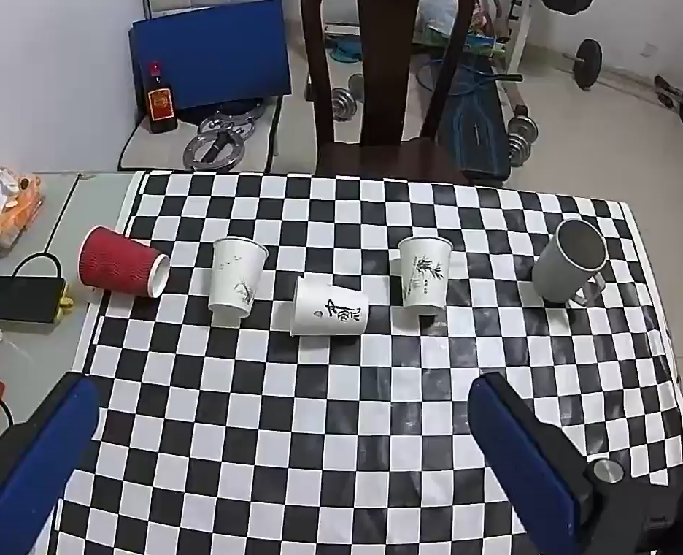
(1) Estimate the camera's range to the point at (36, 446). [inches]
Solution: 3 inches.
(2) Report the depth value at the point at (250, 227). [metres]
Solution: 0.62 metres.
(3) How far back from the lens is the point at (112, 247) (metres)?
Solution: 0.51 metres.
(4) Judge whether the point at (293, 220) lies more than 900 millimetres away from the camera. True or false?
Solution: False.
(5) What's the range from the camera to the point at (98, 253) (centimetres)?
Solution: 50 centimetres.
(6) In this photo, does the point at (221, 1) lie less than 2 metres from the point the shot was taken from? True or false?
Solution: True.
